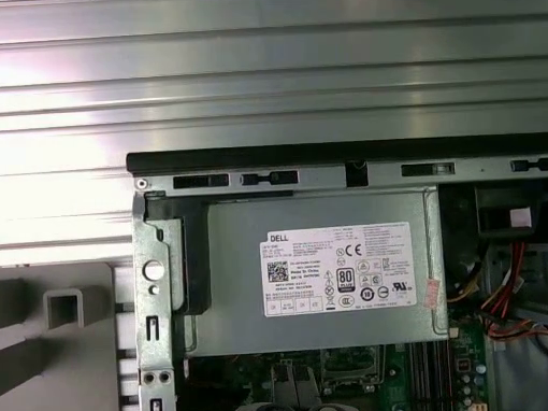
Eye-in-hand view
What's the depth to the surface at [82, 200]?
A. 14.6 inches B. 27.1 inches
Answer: A. 14.6 inches
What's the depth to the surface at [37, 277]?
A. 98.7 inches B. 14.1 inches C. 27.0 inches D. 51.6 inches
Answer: B. 14.1 inches
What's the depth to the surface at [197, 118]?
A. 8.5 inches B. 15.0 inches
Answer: B. 15.0 inches
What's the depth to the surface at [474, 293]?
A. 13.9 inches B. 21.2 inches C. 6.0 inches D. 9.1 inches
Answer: A. 13.9 inches
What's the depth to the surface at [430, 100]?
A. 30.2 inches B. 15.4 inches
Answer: B. 15.4 inches
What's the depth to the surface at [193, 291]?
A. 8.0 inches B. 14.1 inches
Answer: A. 8.0 inches
